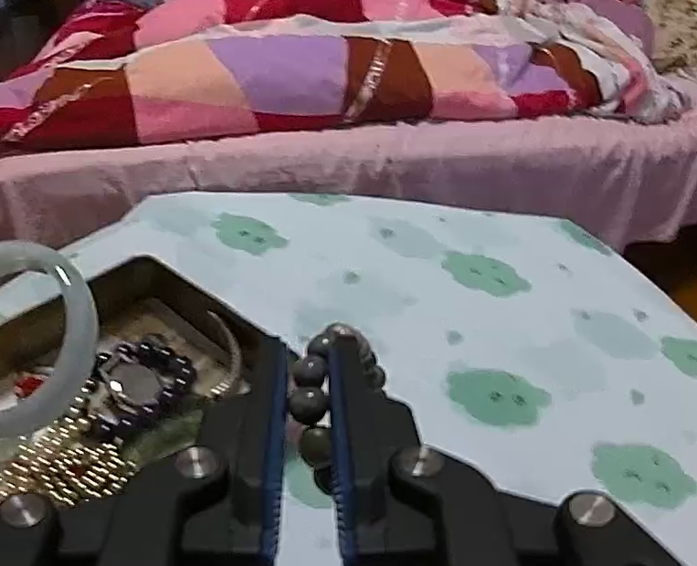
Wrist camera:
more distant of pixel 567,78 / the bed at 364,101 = Pixel 567,78.
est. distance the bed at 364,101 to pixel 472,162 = 235 millimeters.
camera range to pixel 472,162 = 1023 millimeters.
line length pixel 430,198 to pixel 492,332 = 682 millimeters.
